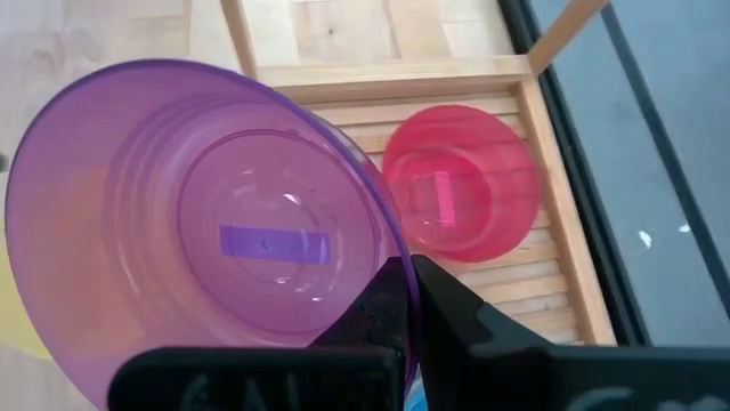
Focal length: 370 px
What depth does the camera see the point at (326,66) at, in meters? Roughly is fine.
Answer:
0.30 meters.
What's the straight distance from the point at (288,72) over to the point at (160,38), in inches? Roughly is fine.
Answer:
5 inches.
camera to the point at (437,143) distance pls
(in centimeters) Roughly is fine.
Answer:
31 centimeters.
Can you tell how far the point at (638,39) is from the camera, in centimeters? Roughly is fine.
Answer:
151 centimeters.
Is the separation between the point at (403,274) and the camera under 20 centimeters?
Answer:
Yep.
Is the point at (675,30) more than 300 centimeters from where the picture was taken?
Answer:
Nope.
